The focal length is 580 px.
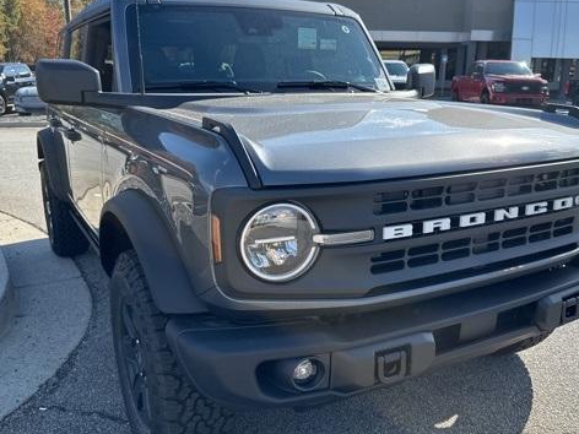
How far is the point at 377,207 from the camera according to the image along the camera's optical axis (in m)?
1.88

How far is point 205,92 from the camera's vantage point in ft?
9.91

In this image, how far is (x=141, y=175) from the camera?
2.43 metres

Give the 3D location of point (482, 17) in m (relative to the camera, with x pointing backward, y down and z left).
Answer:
(-37.33, -12.99, -12.60)

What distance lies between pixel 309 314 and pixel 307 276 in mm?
136

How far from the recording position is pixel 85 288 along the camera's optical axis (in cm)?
440

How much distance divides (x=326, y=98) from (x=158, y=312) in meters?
1.47

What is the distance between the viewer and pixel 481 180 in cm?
203

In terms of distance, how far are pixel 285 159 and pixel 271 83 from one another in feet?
4.97

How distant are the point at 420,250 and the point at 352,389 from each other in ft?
1.73

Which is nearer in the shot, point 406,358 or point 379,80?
point 406,358

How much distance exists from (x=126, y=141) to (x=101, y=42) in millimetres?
1220

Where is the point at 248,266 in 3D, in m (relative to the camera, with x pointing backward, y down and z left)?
(-1.80, 0.15, 0.13)

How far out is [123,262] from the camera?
2524mm

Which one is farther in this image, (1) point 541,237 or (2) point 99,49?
(2) point 99,49

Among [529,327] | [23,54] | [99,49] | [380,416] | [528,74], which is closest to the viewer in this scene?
[529,327]

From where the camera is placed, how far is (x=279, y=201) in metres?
1.78

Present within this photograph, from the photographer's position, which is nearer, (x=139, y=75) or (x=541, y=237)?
(x=541, y=237)

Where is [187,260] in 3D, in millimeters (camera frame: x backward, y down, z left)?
(-1983, 148, 347)

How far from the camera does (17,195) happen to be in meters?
7.42

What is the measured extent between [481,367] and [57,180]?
3327 mm

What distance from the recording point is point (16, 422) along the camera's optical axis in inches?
110

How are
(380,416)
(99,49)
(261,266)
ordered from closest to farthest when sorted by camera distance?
(261,266) → (380,416) → (99,49)
